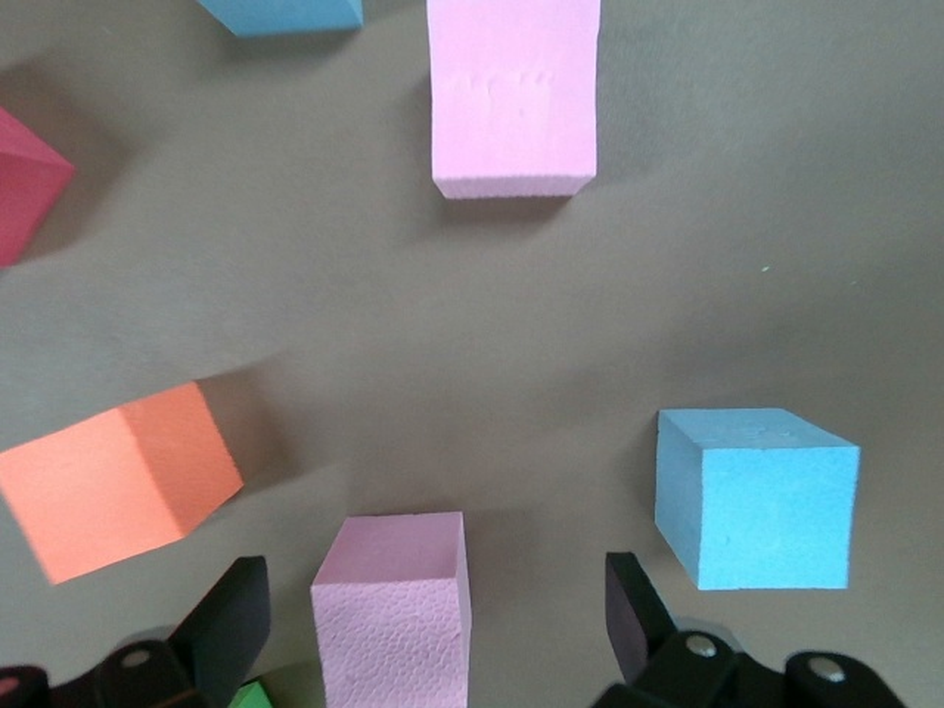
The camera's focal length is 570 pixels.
Operator: Tell me whether the jaws would still fall short of the light blue block located at (755,486) once pushed 0.13m along their axis.
Robot: Nope.
Operator: Along the gripper's own up/down axis, how far is the red block located at (37,173) from the gripper's pointing line?
Robot: Offset is 0.130m up.
Operator: How much approach distance remains between the fingertips and the orange block located at (112,487)?
Robot: Looks like 0.065m.
Operator: Looking at this frame, how far are the fingertips from the pink block located at (391,605)?
Robot: I'd put it at 0.082m.
Operator: need to line the fingers up with the light blue block located at (755,486), which way, left or right?
Robot: From what I can see, right.
Operator: From the tips of the fingers, how far forward along the approach axis is the red block located at (37,173)?
Robot: 0.104m forward.
